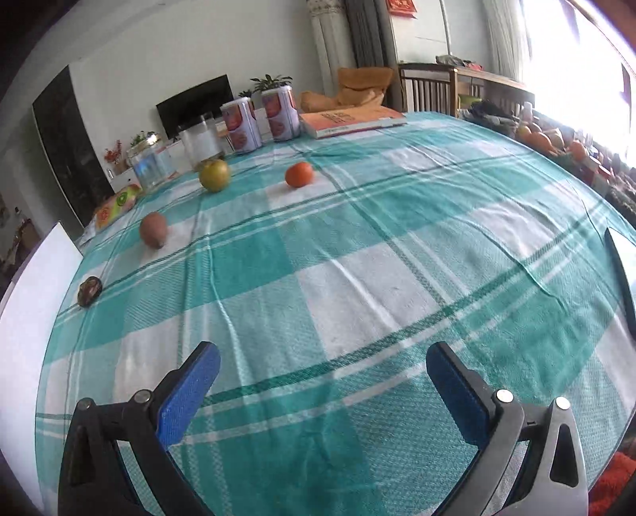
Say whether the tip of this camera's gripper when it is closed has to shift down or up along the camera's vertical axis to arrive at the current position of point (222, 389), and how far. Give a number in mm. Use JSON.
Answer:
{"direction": "down", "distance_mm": 32}

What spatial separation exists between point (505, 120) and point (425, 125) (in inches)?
15.90

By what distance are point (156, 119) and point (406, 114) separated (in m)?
2.808

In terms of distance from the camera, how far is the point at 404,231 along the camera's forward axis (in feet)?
0.633

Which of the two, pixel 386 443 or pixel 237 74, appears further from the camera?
pixel 237 74

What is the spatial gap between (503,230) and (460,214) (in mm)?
46

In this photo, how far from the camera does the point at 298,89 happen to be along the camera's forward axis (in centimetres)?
218.3

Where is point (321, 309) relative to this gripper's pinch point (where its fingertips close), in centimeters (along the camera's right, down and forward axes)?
(-0.1, -1.4, 2.4)

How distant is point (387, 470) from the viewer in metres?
0.082

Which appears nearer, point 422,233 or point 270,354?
point 270,354

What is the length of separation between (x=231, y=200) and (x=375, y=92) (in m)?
1.835

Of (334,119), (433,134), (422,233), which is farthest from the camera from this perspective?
(334,119)

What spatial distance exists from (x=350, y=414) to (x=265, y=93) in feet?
1.738

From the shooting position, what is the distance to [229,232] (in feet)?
0.779

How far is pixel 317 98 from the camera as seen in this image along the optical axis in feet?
5.352

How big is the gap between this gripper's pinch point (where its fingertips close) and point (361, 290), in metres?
0.046

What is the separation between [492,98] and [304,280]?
133.33 inches

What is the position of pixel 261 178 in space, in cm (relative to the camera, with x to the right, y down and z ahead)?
(-8.6, -13.7, 32.6)

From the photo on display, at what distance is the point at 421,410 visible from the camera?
99 mm

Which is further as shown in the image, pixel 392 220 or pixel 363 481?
pixel 392 220

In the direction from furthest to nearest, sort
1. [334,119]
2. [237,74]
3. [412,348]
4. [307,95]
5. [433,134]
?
[237,74]
[307,95]
[334,119]
[433,134]
[412,348]

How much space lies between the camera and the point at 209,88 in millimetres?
1864

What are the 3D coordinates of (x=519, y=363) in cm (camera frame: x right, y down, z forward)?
(11.4, 5.2, 9.9)

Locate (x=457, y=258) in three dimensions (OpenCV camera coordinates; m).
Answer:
(0.102, -0.011, 0.163)

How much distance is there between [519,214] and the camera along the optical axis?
18.5cm

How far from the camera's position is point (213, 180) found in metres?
0.306

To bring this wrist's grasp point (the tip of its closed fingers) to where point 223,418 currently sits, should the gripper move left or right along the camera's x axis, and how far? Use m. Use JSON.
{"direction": "left", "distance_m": 0.055}
